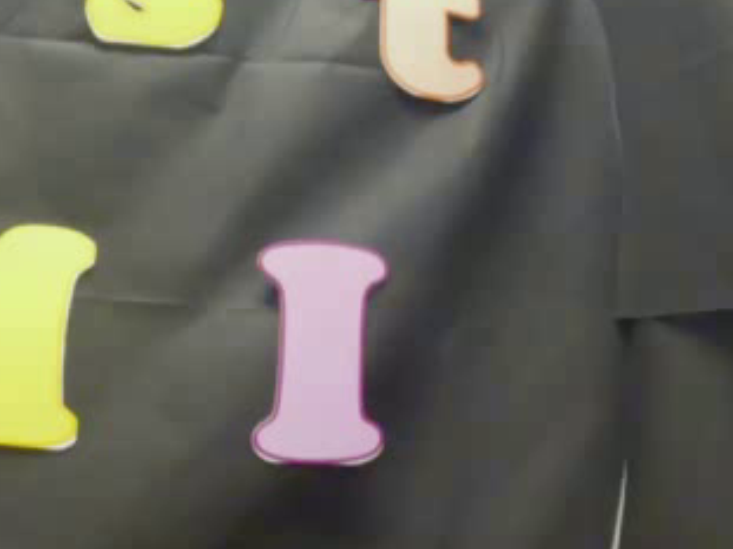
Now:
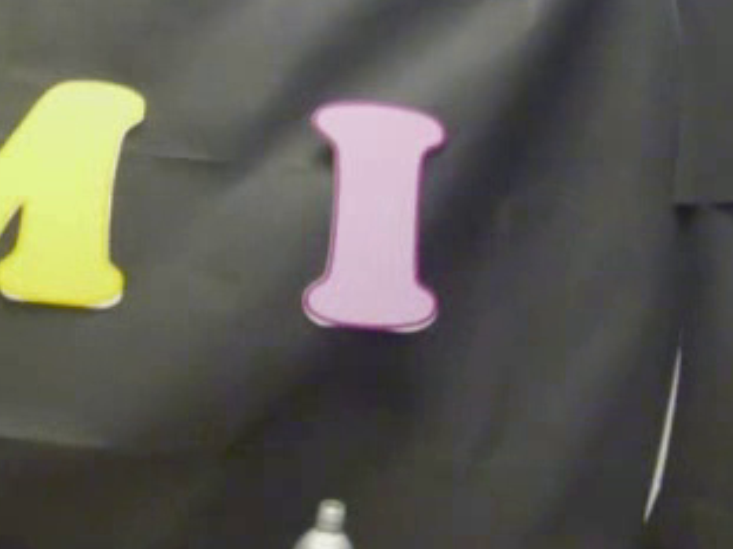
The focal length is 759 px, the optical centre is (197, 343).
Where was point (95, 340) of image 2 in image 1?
[51, 478]
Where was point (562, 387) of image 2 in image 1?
[509, 504]
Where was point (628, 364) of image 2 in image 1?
[573, 477]
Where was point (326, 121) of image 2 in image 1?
[271, 261]
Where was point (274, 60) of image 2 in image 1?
[221, 198]
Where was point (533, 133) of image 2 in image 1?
[474, 257]
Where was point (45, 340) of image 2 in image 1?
[4, 478]
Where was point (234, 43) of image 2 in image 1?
[182, 182]
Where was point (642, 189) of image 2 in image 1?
[583, 305]
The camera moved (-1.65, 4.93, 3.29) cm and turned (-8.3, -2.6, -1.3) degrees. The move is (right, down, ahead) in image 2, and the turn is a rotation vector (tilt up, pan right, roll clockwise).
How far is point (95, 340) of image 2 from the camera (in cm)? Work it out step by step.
Match in image 1: (51, 478)
Lens distortion: too large to triangulate
Depth by eye ≈ 83.1 cm
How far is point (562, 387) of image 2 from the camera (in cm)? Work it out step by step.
Match in image 1: (509, 504)
Lens distortion: too large to triangulate
Depth by eye ≈ 83.8 cm
